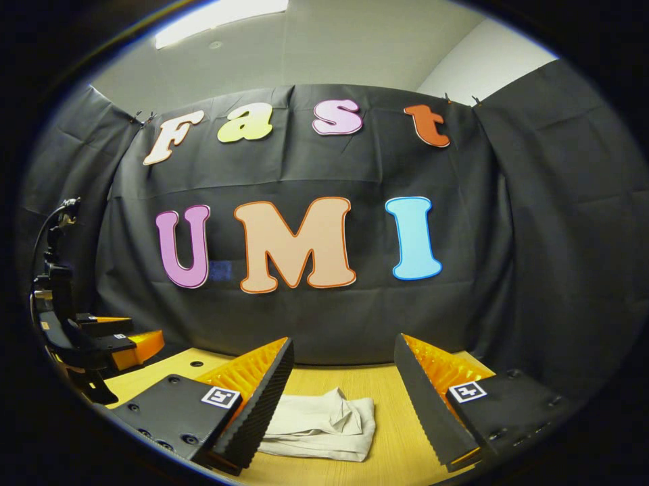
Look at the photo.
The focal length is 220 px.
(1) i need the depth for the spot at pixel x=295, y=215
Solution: 640 millimeters.
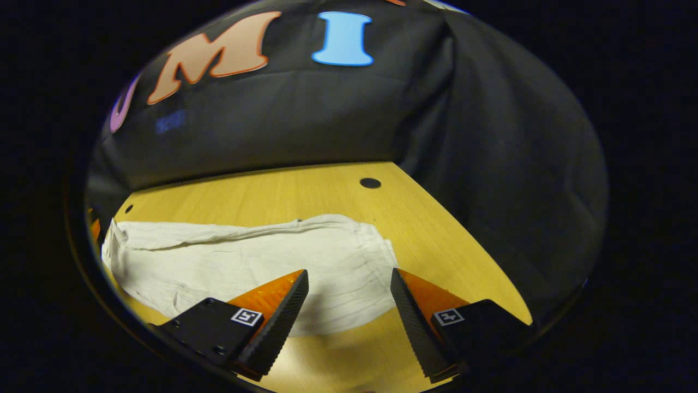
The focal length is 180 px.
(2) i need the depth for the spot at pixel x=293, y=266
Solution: 205 millimeters.
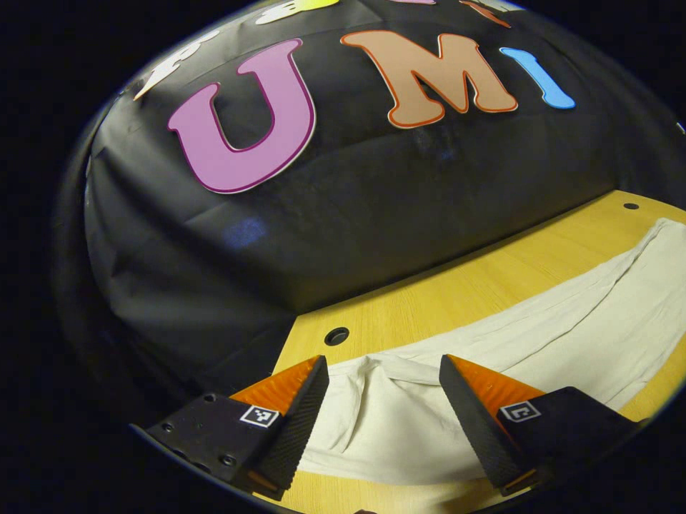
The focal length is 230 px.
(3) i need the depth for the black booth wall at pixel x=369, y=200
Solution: 382 millimeters.
